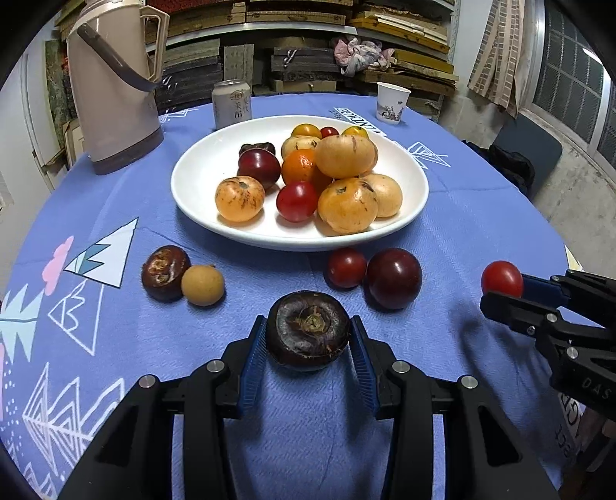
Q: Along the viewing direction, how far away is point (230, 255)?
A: That's 0.177 m.
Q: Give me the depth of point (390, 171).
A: Maybe 0.251 m.
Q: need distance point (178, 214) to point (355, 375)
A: I'd say 0.210 m.
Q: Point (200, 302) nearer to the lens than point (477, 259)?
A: yes
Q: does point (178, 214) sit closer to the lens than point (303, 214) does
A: no
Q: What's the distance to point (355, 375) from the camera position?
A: 0.126 m from the camera.
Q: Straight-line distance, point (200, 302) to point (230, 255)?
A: About 0.050 m apart.
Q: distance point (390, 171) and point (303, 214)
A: Somewhere around 0.143 m.
